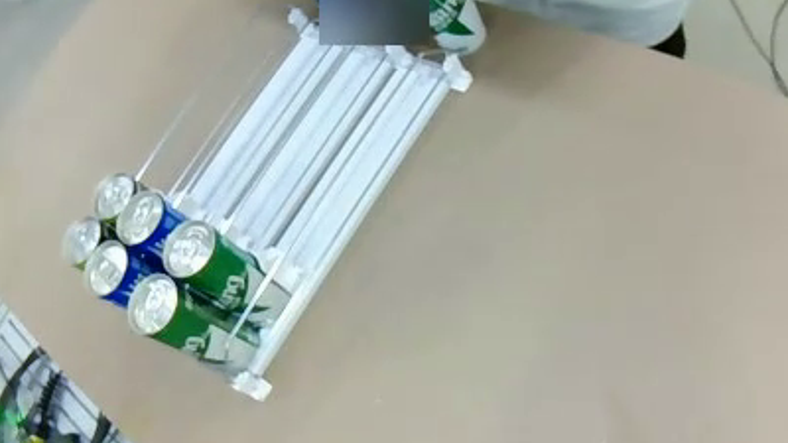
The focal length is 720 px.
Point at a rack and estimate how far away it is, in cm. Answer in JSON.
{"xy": [294, 170], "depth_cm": 75.7}
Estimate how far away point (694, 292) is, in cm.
54.1
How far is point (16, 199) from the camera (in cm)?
101.9
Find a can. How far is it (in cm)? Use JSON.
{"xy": [162, 312], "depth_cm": 55.5}
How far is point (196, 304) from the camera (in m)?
0.587
